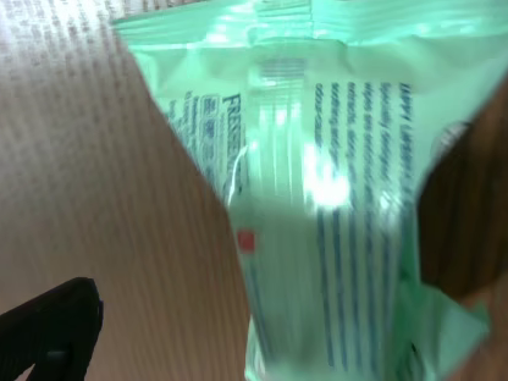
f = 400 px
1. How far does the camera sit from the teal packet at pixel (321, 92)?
76mm
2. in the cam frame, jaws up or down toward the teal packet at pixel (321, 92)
Up
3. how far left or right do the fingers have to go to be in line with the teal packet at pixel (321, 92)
7mm right
